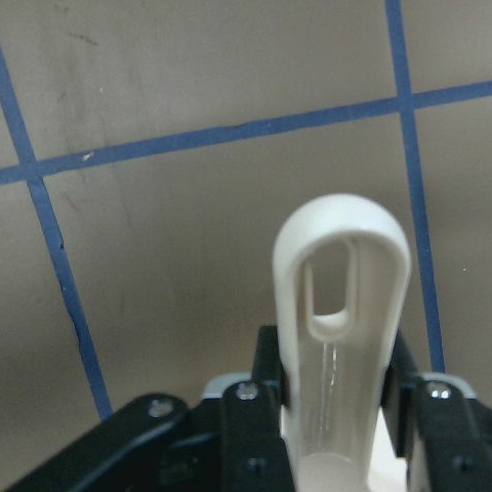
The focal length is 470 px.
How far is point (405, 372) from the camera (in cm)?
12.6
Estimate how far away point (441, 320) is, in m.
0.333
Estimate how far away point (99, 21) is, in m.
0.282
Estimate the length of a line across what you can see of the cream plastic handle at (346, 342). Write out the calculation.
Physical span ≈ 3.2 cm
Endpoints: (280, 344), (393, 341)
Span in the image = √((393 − 280)² + (344 − 341)²) = 113 px
